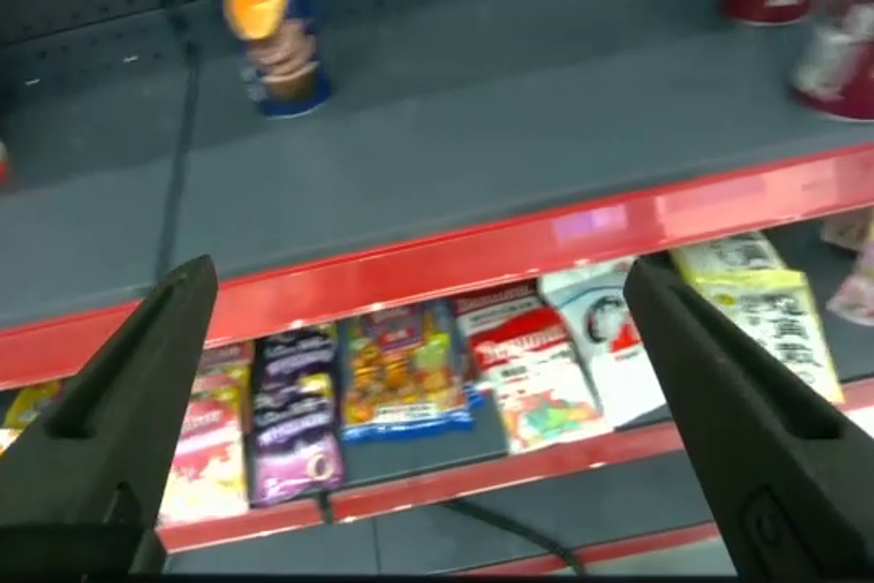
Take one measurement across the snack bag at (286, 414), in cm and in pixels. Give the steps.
Physical size ≈ 11.4 cm
Edge pixels: (253, 416), (335, 413)
Size in the image = sqrt((335 - 253)^2 + (416 - 413)^2) = 82 px
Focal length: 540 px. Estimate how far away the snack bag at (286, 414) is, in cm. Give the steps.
Depth = focal length * physical size / size in the image = 540 * 11.4 / 82 = 75.1 cm
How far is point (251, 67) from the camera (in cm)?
40.1
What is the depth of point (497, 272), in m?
0.326
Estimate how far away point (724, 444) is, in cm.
9.5
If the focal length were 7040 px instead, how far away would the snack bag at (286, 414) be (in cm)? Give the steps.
Depth = focal length * physical size / size in the image = 7040 * 11.4 / 82 = 978.7 cm
